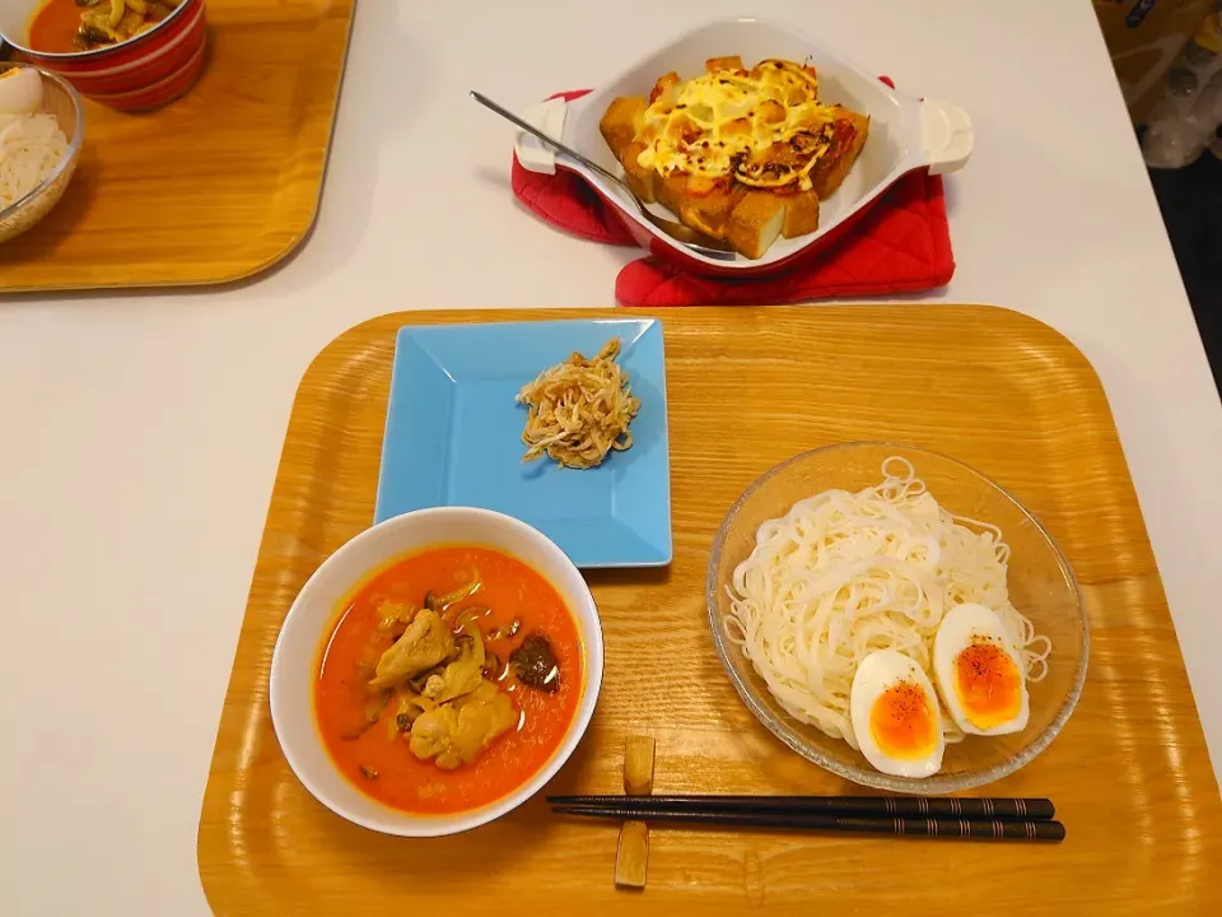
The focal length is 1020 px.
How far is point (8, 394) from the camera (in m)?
0.596
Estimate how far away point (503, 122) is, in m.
0.682
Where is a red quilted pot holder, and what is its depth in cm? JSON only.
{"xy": [840, 271], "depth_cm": 58.0}
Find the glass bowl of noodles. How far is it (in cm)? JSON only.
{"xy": [890, 595], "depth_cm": 45.5}
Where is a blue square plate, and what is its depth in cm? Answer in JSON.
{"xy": [489, 448], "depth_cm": 53.0}
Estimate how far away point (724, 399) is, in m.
0.548
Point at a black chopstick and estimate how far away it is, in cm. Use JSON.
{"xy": [831, 823], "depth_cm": 42.8}
